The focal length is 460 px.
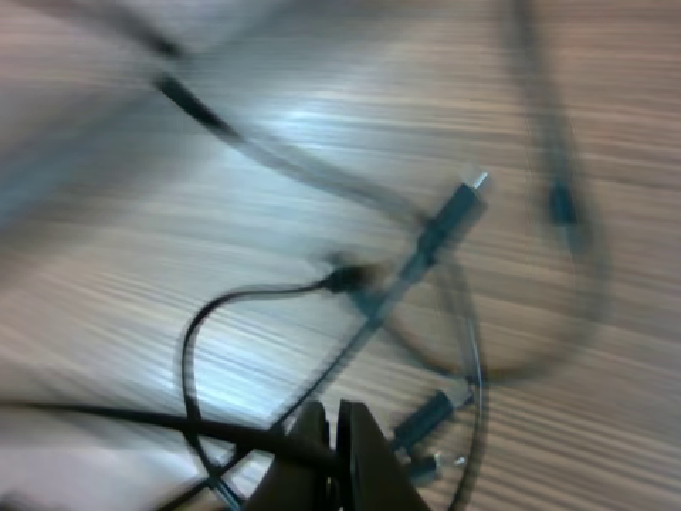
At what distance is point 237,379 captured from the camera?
0.957ft

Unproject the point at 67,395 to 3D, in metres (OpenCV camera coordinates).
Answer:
(-0.212, 0.108, 0.353)

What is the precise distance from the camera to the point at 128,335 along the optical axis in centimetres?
32.2

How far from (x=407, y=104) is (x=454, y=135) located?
1.14 inches

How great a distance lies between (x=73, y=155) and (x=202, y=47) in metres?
0.13

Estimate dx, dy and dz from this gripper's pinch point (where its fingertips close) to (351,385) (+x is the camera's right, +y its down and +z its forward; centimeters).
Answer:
(0.7, 3.9, 16.8)

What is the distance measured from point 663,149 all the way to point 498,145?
0.222 feet

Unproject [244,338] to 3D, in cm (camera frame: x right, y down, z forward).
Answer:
(-6.0, 5.2, 28.6)

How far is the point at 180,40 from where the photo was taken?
0.919ft

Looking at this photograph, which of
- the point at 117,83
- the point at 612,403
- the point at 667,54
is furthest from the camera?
the point at 117,83

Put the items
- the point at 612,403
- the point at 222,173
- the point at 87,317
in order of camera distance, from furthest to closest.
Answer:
the point at 87,317 → the point at 222,173 → the point at 612,403

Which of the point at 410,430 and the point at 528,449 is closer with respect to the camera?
the point at 528,449

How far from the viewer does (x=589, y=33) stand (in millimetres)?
202

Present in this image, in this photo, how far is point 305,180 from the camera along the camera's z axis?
260mm

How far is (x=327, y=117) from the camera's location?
251mm

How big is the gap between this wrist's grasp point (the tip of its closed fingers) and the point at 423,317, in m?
0.15

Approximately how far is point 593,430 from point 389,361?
4.07 inches

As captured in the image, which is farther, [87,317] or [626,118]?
[87,317]

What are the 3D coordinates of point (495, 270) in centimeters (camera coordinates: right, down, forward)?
(7.7, 0.7, 22.7)

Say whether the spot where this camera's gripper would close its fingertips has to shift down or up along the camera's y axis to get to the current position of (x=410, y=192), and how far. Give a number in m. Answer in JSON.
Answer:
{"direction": "up", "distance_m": 0.067}

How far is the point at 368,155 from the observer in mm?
245

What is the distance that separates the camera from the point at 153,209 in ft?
0.99

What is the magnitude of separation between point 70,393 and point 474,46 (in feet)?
1.21

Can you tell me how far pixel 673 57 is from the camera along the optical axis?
192 mm

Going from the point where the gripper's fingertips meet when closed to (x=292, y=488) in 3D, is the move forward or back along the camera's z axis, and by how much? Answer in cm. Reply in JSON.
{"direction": "back", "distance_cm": 3.5}

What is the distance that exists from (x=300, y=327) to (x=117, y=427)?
0.582ft

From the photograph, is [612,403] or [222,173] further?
[222,173]
